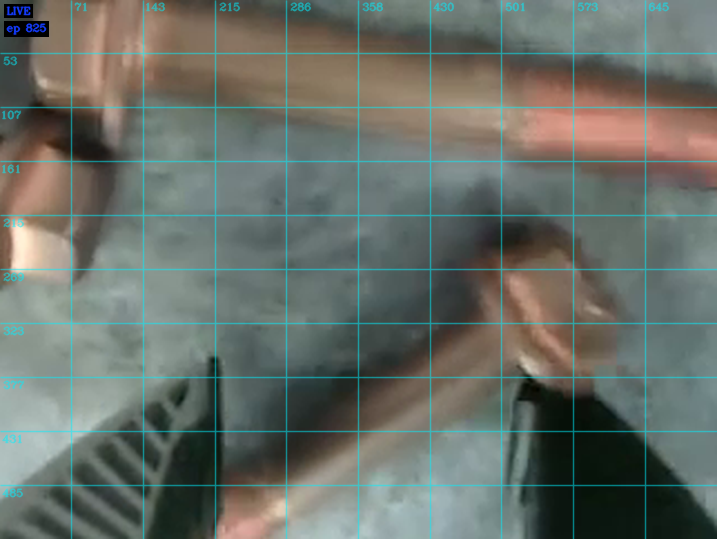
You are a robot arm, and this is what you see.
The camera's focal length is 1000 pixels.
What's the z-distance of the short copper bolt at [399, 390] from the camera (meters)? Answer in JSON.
{"value_m": 0.124}
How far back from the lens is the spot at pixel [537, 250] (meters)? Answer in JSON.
{"value_m": 0.116}
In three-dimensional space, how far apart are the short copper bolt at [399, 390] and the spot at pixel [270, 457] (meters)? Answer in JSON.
{"value_m": 0.020}
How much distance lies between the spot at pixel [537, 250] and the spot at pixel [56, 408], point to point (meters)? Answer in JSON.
{"value_m": 0.066}
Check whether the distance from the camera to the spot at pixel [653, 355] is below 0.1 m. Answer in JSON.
{"value": false}
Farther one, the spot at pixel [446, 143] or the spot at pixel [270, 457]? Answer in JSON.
{"value": "spot at pixel [270, 457]"}
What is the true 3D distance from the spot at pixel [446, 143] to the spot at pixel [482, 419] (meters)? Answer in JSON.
{"value_m": 0.041}
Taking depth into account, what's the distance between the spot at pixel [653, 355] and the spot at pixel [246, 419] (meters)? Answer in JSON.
{"value_m": 0.053}
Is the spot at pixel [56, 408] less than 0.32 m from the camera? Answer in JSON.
{"value": true}
